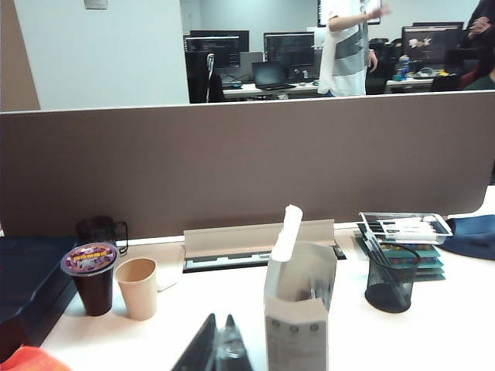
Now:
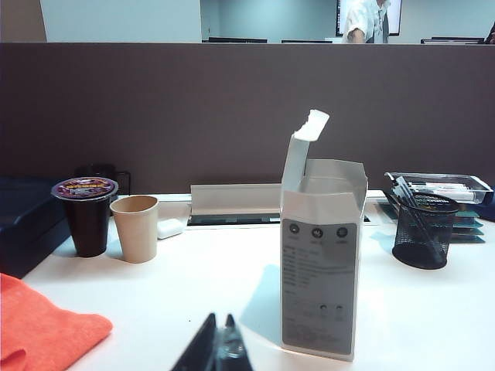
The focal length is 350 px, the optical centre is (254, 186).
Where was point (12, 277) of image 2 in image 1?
[34, 347]
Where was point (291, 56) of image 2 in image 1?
[270, 112]
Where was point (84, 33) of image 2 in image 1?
[65, 46]
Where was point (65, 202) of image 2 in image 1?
[74, 276]
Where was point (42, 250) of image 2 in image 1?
[55, 313]
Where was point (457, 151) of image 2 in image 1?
[424, 186]
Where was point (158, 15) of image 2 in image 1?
[138, 24]
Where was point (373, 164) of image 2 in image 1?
[349, 200]
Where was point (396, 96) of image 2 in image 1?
[367, 141]
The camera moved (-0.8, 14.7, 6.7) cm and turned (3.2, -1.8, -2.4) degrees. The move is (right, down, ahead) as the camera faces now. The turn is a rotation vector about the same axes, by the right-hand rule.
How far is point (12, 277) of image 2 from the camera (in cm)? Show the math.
In image 1: (34, 347)
Lens distortion: small
Corrected for the turn = (34, 347) rotated by (-3.2, 1.8, 2.4) degrees = (36, 359)
Disparity in y = 359 - 277 = 82 px
Pixels from centre = 359 - 186 = 173 px
Depth = (focal length * move down - pixels from centre * move ahead) / disparity = (350 * 14.7 - 173 * 6.7) / 82 = (5145 - 1159.1) / 82 = 3985.9 / 82 = 48.6 cm
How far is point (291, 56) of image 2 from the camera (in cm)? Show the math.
In image 1: (270, 112)
Lens distortion: small
Corrected for the turn = (270, 112) rotated by (-3.2, 1.8, 2.4) degrees = (283, 133)
Disparity in y = 133 - 56 = 77 px
Pixels from centre = 133 - 186 = -53 px
Depth = (focal length * move down - pixels from centre * move ahead) / disparity = (350 * 14.7 - (-53) * 6.7) / 77 = (5145 - (-355.1)) / 77 = 5500.1 / 77 = 71.4 cm
